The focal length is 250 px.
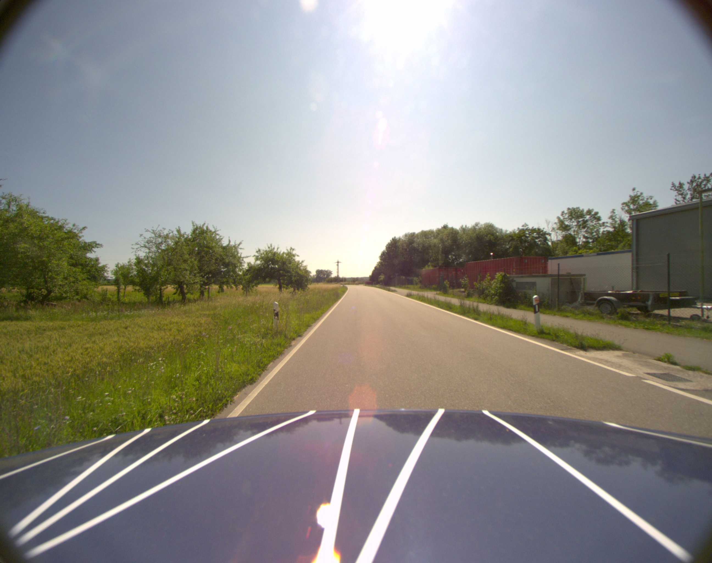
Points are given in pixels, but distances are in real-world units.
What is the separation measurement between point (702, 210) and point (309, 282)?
24.1 m

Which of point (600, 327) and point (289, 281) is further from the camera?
point (289, 281)

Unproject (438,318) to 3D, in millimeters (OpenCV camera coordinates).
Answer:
(3546, 1481, 10928)

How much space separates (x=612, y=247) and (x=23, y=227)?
71.7 m

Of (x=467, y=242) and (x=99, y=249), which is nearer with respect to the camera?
(x=99, y=249)

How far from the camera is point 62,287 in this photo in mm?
14041

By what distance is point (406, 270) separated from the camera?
224 feet

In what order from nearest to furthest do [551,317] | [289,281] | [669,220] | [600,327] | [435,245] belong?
[600,327] → [551,317] → [669,220] → [289,281] → [435,245]

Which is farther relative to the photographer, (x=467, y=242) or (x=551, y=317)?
(x=467, y=242)

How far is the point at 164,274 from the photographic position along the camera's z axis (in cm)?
1566

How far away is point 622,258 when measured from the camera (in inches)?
629

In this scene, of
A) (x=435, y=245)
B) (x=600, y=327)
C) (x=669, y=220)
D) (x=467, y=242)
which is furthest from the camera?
(x=435, y=245)

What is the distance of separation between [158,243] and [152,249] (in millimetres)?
1254

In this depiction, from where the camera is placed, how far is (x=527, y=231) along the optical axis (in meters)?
52.8

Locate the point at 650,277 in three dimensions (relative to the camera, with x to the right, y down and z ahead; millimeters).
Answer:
(15370, -343, 13135)

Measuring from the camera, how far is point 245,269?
25.8 m

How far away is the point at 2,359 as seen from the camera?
4098 millimetres

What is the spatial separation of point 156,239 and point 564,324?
25079mm

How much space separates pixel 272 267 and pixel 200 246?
669 centimetres

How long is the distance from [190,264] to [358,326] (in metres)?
16.3

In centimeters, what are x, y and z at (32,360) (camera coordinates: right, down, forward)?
(-507, 118, 391)

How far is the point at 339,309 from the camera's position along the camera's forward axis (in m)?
15.0

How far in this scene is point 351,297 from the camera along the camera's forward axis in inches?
1031
